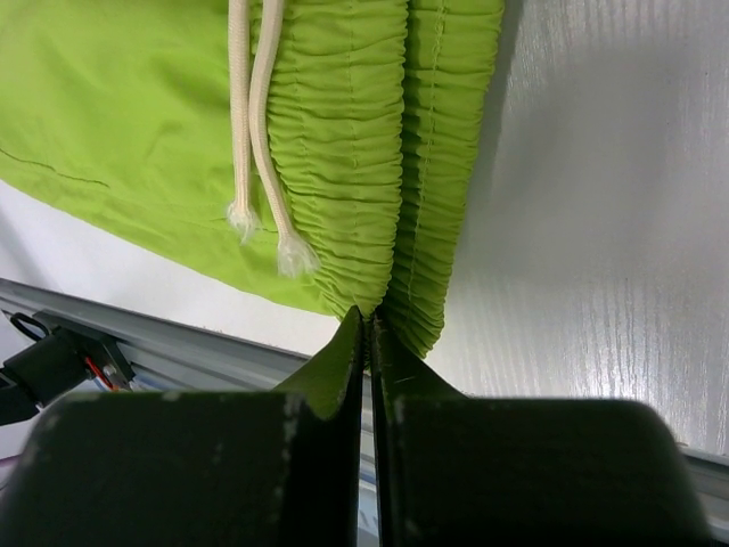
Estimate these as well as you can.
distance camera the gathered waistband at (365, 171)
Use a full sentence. The gathered waistband at (365, 171) lies at roughly 14.2 cm from the camera.
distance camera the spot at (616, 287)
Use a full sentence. The spot at (616, 287) lies at roughly 12.2 cm from the camera.
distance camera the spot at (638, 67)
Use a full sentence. The spot at (638, 67) lies at roughly 9.3 cm from the camera.
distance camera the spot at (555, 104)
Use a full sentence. The spot at (555, 104) lies at roughly 10.5 cm from the camera.
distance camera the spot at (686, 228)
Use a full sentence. The spot at (686, 228) lies at roughly 10.5 cm from the camera.
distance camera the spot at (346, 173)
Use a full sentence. The spot at (346, 173) lies at roughly 14.6 cm from the camera.
